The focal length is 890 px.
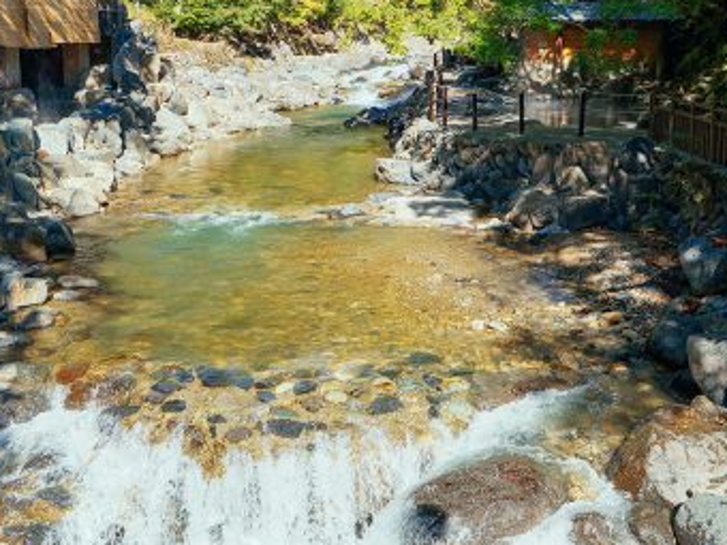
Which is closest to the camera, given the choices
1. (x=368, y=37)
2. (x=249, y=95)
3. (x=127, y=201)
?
(x=127, y=201)

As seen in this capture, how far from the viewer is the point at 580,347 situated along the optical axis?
43.6 ft

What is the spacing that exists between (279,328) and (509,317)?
12.4ft

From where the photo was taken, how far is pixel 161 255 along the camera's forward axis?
60.3ft

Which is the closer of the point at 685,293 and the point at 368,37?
the point at 685,293

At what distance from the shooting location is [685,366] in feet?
40.0

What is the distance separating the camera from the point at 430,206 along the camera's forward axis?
2231 centimetres

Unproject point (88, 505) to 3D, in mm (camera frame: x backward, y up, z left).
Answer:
(-10087, -2558, 3009)

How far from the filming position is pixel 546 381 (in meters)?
12.2

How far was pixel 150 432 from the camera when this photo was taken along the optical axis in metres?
11.1

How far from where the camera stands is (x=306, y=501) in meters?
10.3

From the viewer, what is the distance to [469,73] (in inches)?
1579

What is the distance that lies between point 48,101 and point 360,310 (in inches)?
696

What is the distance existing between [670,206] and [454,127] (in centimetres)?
1034

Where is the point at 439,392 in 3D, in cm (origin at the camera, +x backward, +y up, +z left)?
(-1191, -160, -103)

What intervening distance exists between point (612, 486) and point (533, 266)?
7.77 metres

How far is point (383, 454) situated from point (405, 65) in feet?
143

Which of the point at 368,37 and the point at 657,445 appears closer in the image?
the point at 657,445

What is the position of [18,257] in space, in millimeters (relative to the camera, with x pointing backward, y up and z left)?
(-17814, 308, 6729)

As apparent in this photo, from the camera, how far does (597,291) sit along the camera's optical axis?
1548 cm

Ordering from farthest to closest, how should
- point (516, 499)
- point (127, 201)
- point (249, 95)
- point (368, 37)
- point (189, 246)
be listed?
point (368, 37)
point (249, 95)
point (127, 201)
point (189, 246)
point (516, 499)

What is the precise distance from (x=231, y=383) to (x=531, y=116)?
58.2ft
